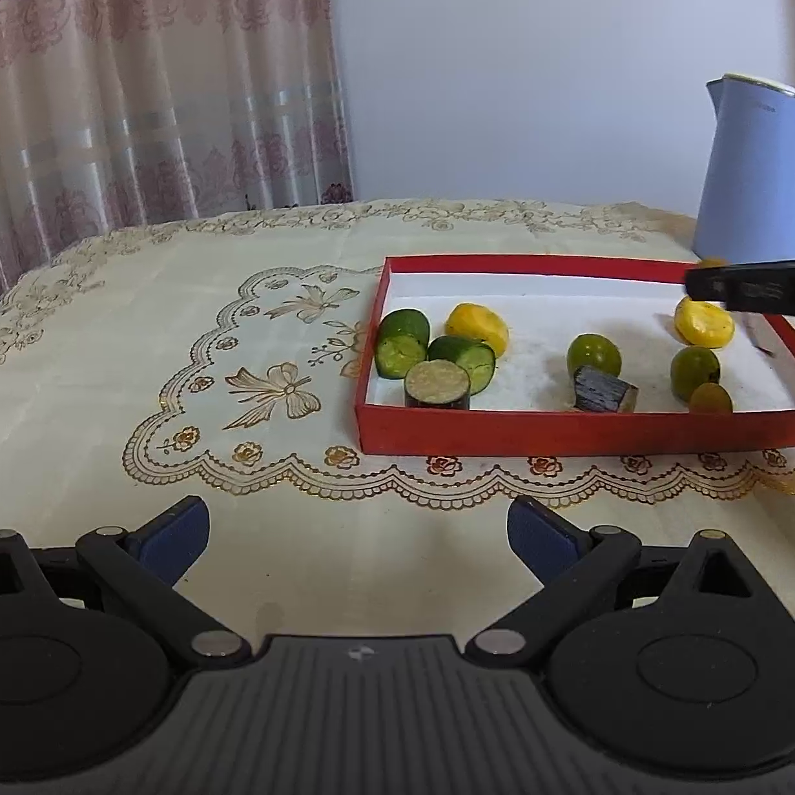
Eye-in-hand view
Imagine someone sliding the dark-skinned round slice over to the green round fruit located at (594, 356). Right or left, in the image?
right

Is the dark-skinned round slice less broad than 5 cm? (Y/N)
Y

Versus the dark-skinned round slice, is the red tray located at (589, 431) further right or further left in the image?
right

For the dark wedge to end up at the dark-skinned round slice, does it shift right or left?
left

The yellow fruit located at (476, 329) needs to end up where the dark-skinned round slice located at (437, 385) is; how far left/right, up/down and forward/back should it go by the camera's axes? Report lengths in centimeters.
left by 3.5 cm / down by 3.5 cm / back by 5.9 cm

